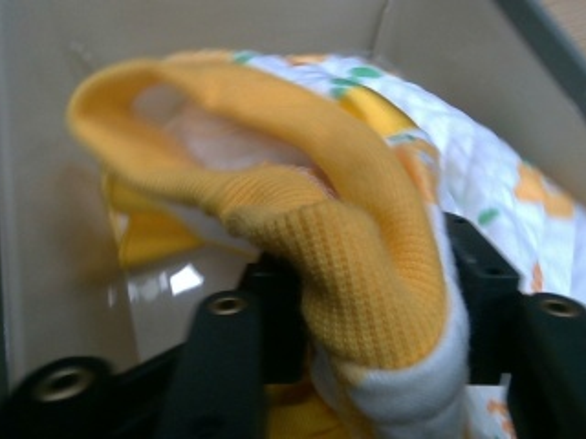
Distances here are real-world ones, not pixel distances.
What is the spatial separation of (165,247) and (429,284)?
129 mm

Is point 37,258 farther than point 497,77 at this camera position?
No

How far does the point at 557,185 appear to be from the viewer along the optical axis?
5.78 inches

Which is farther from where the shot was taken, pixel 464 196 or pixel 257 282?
pixel 464 196

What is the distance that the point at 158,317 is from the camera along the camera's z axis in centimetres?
16.8

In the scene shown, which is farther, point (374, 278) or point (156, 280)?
point (156, 280)

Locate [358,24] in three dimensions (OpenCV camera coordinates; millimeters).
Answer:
(37, -111, 223)

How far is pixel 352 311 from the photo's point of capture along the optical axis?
0.07m

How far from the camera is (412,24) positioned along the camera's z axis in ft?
0.69

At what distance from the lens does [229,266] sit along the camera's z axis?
0.18 meters

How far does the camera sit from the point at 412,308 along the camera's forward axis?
7.0 cm

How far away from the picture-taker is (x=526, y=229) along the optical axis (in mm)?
129

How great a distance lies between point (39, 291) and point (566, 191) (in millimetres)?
182

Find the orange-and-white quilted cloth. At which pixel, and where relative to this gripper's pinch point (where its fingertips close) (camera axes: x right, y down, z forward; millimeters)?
(372, 275), offset (-6, 3, -41)

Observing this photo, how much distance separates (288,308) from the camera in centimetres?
8.0

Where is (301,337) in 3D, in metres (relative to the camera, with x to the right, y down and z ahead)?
(0.002, 0.024, 0.080)

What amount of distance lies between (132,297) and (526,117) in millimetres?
180

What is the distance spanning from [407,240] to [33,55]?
0.533 feet
